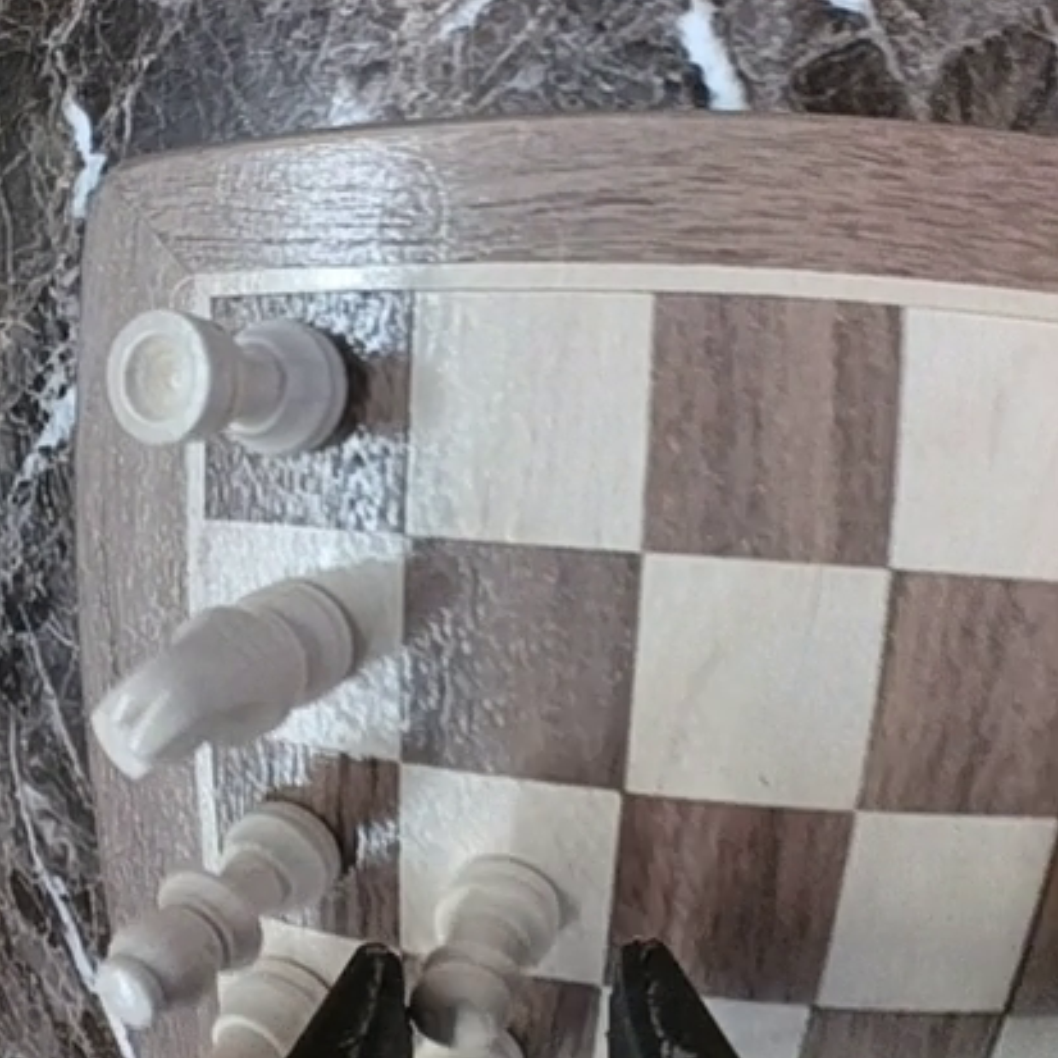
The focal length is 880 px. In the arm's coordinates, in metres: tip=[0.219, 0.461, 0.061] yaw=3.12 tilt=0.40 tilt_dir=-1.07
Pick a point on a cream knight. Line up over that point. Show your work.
Cream knight: pixel (236, 664)
Spot straight below the gripper: (509, 983)
Gap right in the image ~ -0.028 m
Gap up in the image ~ 0.039 m
Image right, in the arm's axes = (cos(yaw), sin(yaw)) = (cos(3.12), sin(3.12)) = (-1.000, 0.022)
Image up, in the arm's axes = (-sin(yaw), cos(yaw)) = (-0.022, -1.000)
Move = gap right * image right + gap up * image up = -0.028 * (-1.000, 0.022) + 0.039 * (-0.022, -1.000) = (0.027, -0.040) m
Goal = tip + move = (0.219, 0.461) + (0.027, -0.040) = (0.246, 0.421) m
Length of the move = sqrt(0.027**2 + (-0.040)**2) = 0.048 m
Lined up to begin with (within 0.02 m)? 0.048 >= 0.02, so no
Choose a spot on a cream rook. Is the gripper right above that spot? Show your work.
Cream rook: pixel (226, 382)
Spot straight below the gripper: (509, 983)
Gap right in the image ~ -0.026 m
Gap up in the image ~ 0.067 m
Image right, in the arm's axes = (cos(yaw), sin(yaw)) = (cos(3.12), sin(3.12)) = (-1.000, 0.022)
Image up, in the arm's axes = (-sin(yaw), cos(yaw)) = (-0.022, -1.000)
Move = gap right * image right + gap up * image up = -0.026 * (-1.000, 0.022) + 0.067 * (-0.022, -1.000) = (0.025, -0.068) m
Goal = tip + move = (0.219, 0.461) + (0.025, -0.068) = (0.244, 0.393) m
Length of the move = sqrt(0.025**2 + (-0.068)**2) = 0.072 m
Lined up (within 0.02 m)? 0.072 >= 0.02, so no
